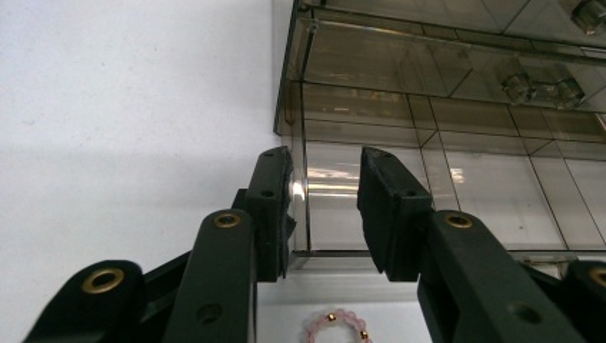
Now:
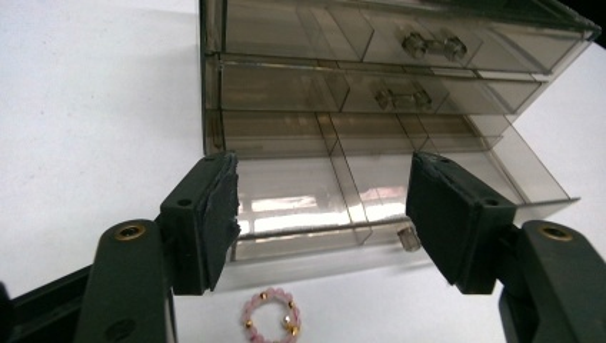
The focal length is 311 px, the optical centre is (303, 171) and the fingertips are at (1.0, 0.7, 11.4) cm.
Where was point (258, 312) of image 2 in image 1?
[323, 335]
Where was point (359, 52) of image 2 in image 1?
[501, 20]
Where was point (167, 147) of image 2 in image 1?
[232, 118]
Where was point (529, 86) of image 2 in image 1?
out of view
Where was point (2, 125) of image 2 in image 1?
[63, 75]
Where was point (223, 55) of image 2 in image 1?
[319, 11]
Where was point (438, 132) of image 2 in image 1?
[557, 130]
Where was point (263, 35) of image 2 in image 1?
out of view
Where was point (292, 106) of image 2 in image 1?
[388, 84]
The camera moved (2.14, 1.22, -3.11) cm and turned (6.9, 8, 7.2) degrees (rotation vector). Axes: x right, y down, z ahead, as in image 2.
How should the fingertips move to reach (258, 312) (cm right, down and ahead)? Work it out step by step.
Match in image 1: (323, 335)
Lens distortion: small
Corrected for the turn = (323, 335) rotated by (-6.9, -8, -7.2) degrees = (304, 384)
Parallax in y = 384 - 312 = 72 px
Pixels from centre = 384 - 171 = 213 px
Depth = (focal length * move down - pixels from centre * move ahead) / parallax = (311 * 1.22 - 213 * (-3.11)) / 72 = (379.42 - (-662.43)) / 72 = 1041.85 / 72 = 14.5 cm
Right of the camera = (x - centre x) * depth / focal length = (258 - 303) * 14.5 / 311 = -2.1 cm
Down from the camera = (y - centre y) * depth / focal length = (312 - 171) * 14.5 / 311 = 6.6 cm
From the fingertips = (right, down, depth) - fingertips = (-2.1, 6.6, 14.5) - (1.0, 0.7, 11.4) = (-3.1, 5.9, 3.1) cm
If I closed now, would that point be between the fingertips? no
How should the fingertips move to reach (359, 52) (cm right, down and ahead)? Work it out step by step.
Match in image 1: (501, 20)
Lens distortion: small
Corrected for the turn = (501, 20) rotated by (-6.9, -8, -7.2) degrees = (421, 54)
Parallax in x = 421 - 359 = 62 px
Pixels from centre = 421 - 303 = 118 px
Depth = (focal length * move right - pixels from centre * move ahead) / parallax = (311 * 2.14 - 118 * (-3.11)) / 62 = (665.54 - (-366.98)) / 62 = 1032.52 / 62 = 16.7 cm
Right of the camera = (x - centre x) * depth / focal length = (359 - 303) * 16.7 / 311 = 3.0 cm
Down from the camera = (y - centre y) * depth / focal length = (52 - 171) * 16.7 / 311 = -6.4 cm
From the fingertips = (right, down, depth) - fingertips = (3.0, -6.4, 16.7) - (1.0, 0.7, 11.4) = (2.0, -7.1, 5.3) cm
If I closed now, would that point be between the fingertips? no
